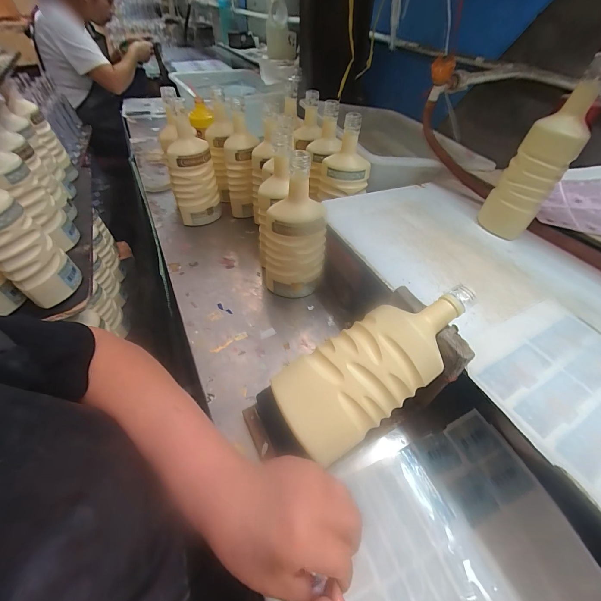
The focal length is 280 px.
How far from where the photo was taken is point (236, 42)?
93.7 cm

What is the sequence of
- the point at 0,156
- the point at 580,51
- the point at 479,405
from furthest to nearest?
1. the point at 580,51
2. the point at 0,156
3. the point at 479,405

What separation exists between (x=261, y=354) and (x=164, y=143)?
1.633ft

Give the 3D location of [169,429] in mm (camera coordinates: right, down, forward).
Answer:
(-122, 121, 263)

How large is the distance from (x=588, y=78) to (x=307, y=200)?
424 millimetres

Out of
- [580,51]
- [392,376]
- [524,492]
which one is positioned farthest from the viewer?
[580,51]

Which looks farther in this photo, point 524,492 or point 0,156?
point 0,156

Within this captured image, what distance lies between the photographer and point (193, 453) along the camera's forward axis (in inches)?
9.99

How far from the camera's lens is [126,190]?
1.420 m

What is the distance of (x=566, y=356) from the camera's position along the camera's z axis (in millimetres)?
341

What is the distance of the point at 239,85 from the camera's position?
965 millimetres

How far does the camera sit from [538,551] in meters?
0.301

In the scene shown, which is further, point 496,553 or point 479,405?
point 479,405

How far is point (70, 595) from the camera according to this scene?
0.531ft

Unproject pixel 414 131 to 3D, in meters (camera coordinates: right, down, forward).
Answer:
(0.330, -0.491, 0.818)

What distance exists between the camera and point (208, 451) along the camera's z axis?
25.8 cm

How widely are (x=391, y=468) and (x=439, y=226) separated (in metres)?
0.418

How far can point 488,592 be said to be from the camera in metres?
0.287

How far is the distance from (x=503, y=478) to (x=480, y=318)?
198mm

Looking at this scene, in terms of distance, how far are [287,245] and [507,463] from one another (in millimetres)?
425

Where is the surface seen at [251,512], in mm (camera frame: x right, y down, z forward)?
(-35, 154, 205)

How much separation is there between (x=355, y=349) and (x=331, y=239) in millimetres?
263
